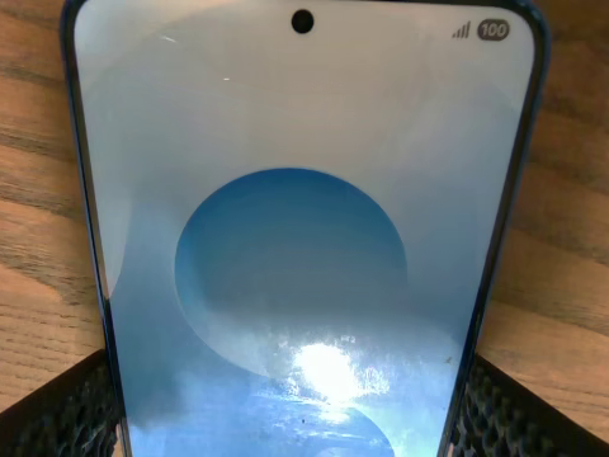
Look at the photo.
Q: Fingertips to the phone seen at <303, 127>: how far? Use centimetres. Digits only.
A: 5.7
